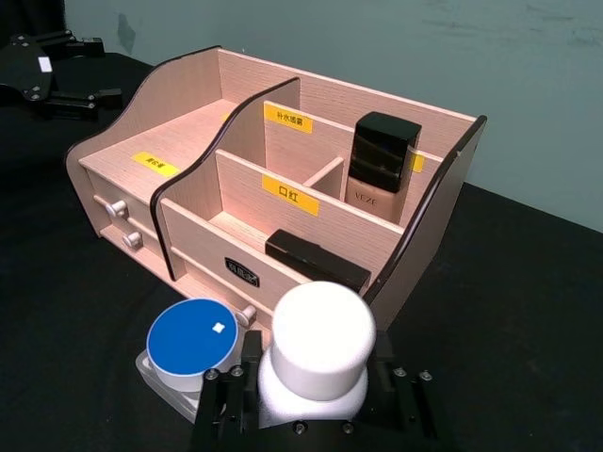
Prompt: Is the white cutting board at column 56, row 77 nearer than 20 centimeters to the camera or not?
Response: I don't see the white cutting board anywhere in the frame.

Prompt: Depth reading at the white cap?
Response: approximately 11.8 centimeters

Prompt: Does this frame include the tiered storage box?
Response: yep

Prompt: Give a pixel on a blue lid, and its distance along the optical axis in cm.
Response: column 190, row 337, 22.0 centimeters

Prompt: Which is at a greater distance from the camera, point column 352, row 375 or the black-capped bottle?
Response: the black-capped bottle

